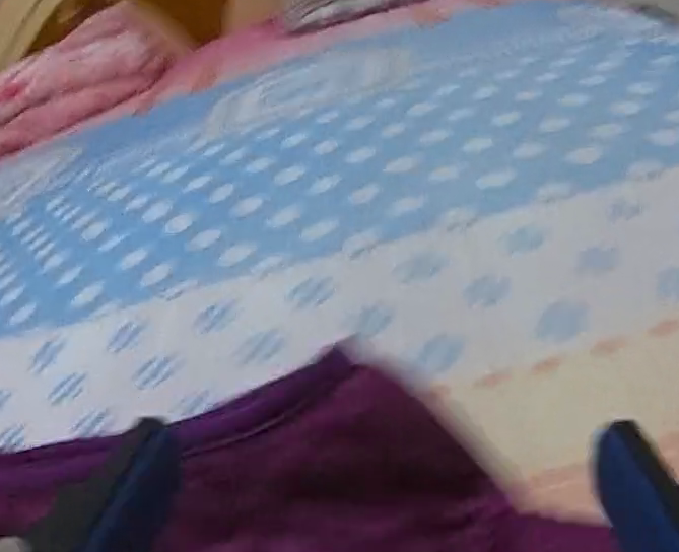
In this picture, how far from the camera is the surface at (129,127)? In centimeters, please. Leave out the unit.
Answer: 102.7
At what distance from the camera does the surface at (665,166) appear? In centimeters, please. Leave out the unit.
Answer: 41.4
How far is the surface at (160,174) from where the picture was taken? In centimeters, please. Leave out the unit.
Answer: 72.8
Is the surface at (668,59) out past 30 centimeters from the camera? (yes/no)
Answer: Yes
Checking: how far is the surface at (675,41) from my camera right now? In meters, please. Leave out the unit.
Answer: 0.668
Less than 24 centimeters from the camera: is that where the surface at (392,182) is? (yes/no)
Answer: No
